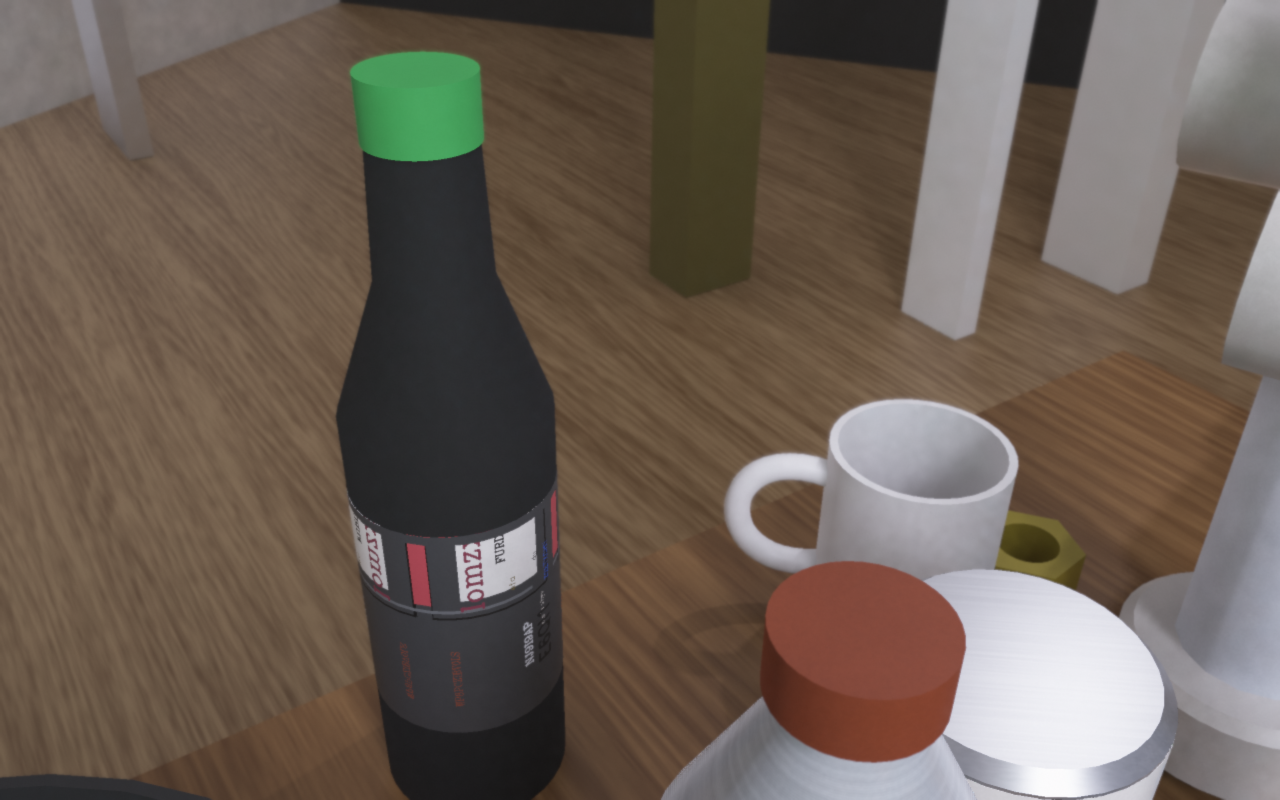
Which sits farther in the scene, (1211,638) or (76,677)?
(76,677)

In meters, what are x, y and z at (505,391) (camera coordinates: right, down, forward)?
(-0.035, -0.002, 0.295)

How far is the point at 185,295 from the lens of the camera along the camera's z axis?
2.00 m

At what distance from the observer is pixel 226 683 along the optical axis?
1225 millimetres

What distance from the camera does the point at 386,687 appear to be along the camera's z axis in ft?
1.14

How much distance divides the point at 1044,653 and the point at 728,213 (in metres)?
1.74

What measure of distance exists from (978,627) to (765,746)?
0.12 m

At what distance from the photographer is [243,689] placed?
121.8cm

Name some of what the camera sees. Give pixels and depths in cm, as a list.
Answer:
- bottle (449, 456): 29.1 cm

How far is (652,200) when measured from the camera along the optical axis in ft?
6.56

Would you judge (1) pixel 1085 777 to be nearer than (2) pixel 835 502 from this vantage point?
Yes

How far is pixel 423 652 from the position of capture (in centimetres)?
32.7

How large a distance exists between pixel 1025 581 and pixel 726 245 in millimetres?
1733

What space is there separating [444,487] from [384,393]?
29mm

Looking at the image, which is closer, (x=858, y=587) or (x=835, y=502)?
(x=858, y=587)

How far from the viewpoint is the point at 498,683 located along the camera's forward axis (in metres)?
0.34

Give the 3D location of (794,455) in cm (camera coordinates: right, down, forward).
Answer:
(5.7, 2.0, 42.0)

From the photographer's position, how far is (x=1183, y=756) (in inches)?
14.62
